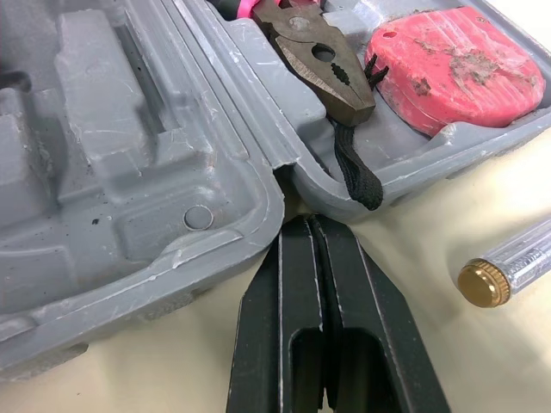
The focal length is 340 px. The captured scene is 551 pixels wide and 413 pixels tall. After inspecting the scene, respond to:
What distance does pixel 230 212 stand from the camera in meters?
0.09

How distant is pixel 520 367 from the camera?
0.09 meters

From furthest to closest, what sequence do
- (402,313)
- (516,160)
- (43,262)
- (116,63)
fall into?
(516,160) > (116,63) > (43,262) > (402,313)

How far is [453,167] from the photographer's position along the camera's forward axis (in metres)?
0.10

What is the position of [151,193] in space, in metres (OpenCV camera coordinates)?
(-0.034, -0.003, 0.094)

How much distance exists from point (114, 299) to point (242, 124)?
0.181 feet

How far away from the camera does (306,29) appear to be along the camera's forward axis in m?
0.12

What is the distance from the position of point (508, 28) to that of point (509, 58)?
28 millimetres

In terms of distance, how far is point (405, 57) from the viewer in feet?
0.39

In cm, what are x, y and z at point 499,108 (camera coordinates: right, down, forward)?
(7.4, -3.1, 10.8)

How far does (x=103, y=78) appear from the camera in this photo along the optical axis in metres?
0.10

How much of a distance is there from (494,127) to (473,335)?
0.219 feet

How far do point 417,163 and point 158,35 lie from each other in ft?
0.30

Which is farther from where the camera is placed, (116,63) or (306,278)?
(116,63)

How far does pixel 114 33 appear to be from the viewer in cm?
11.2

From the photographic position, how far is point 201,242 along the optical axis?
74 mm

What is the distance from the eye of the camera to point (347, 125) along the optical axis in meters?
0.11

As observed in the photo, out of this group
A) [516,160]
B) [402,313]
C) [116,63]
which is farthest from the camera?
[516,160]

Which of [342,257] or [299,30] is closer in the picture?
[342,257]

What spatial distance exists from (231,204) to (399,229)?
53 mm

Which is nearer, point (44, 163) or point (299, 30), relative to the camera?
point (44, 163)

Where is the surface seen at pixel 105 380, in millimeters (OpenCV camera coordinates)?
(-38, 40, 76)

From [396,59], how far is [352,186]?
61 millimetres
